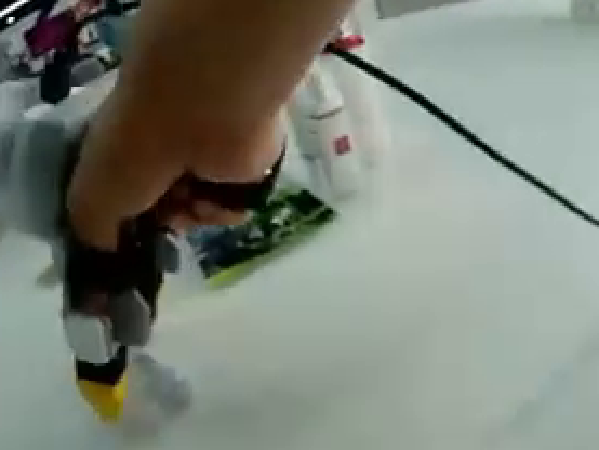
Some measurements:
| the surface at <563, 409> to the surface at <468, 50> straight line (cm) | 71.1 |
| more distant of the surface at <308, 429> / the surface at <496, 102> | surface at <496, 102> |
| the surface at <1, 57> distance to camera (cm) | 433.8 |
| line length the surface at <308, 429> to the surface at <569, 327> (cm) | 15.6 |
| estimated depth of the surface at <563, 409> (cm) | 18.1 |
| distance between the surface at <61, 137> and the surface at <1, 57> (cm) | 576.7 |
